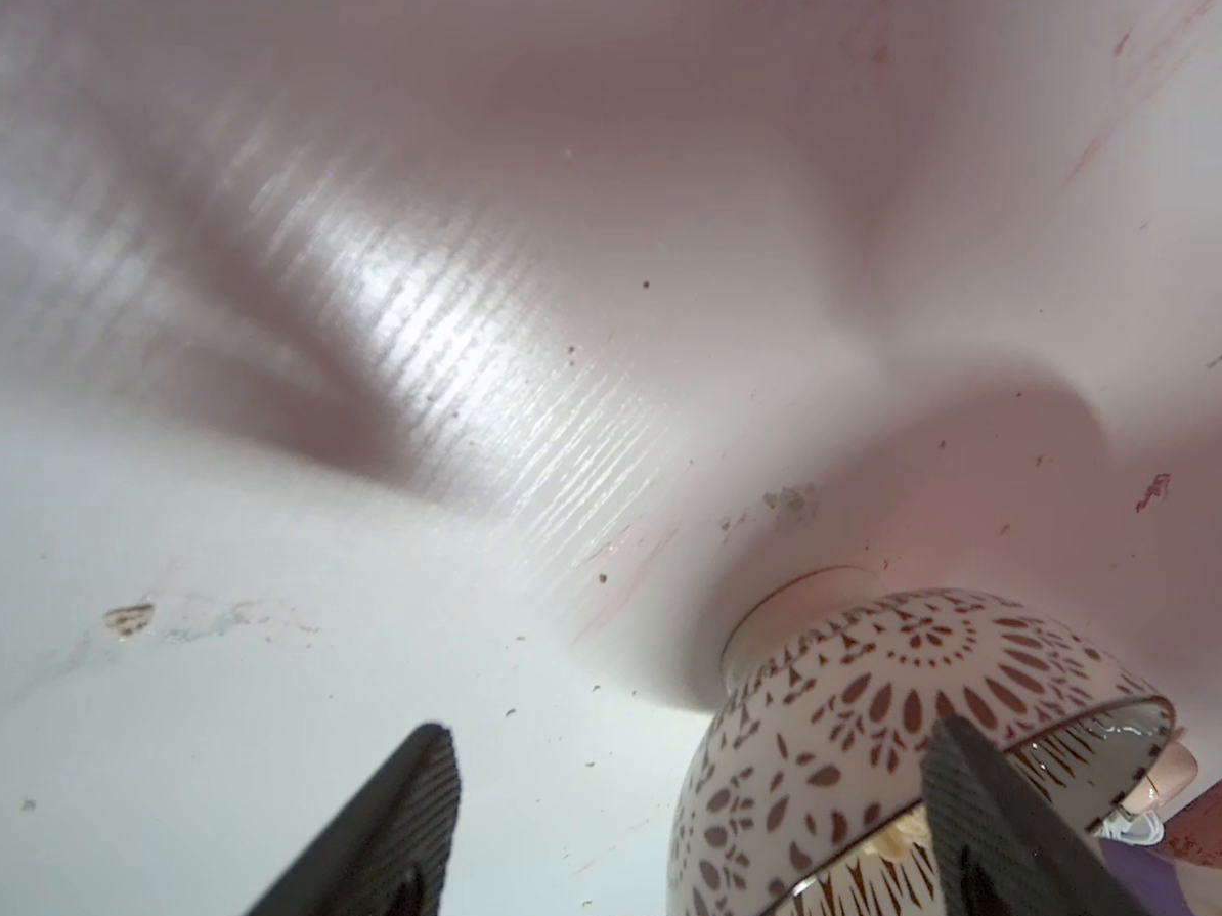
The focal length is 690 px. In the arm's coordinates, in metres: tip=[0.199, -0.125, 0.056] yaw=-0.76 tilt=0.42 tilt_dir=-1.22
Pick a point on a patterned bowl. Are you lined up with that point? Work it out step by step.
Patterned bowl: at (804, 871)
Going straight down, the gripper lands at: (600, 502)
Error right in the image ≈ 0.014 m
Error up in the image ≈ -0.025 m
Image right, in the arm's axes = (cos(yaw), sin(yaw)) = (cos(-0.76), sin(-0.76)) = (0.725, -0.689)
Image up, in the arm's axes = (-sin(yaw), cos(yaw)) = (0.689, 0.725)
Move = error right × image right + error up × image up = 0.014 × (0.725, -0.689) + (-0.025) × (0.689, 0.725) = (-0.007, -0.028) m
Goal = tip + move = (0.199, -0.125) + (-0.007, -0.028) = (0.192, -0.153) m
Length of the move = √((-0.007)² + (-0.028)²) = 0.029 m
Lined up (within 0.02 m)? 0.029 ≥ 0.02, so no
